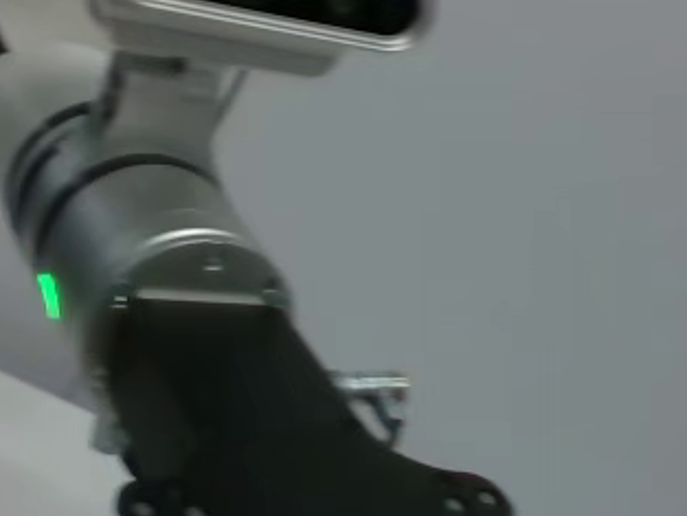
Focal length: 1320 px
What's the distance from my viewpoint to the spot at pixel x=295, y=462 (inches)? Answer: 12.2
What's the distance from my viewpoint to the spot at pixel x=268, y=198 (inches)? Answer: 32.7
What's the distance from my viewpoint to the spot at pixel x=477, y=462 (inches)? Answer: 35.3
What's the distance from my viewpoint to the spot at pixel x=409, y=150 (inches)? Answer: 32.7
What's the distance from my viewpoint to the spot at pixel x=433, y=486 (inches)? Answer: 12.5
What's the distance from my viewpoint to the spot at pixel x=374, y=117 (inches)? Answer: 32.4
